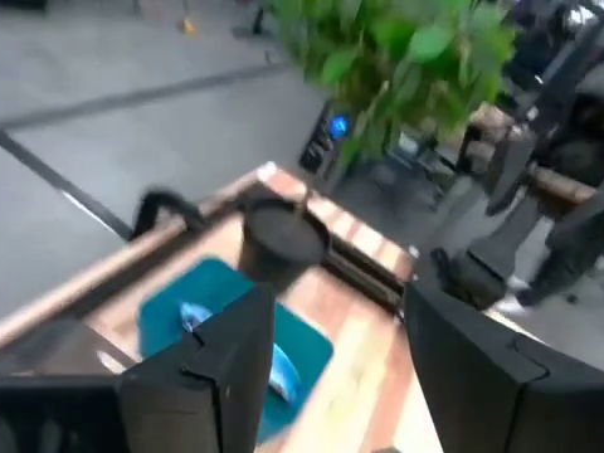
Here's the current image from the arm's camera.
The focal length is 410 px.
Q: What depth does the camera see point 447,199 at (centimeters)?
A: 289.6 centimeters.
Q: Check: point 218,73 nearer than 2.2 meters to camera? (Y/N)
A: N.
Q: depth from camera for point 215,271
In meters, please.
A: 0.477 meters.
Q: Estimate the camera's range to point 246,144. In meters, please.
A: 2.589 meters.
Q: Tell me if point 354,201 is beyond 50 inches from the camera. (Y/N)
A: Y.
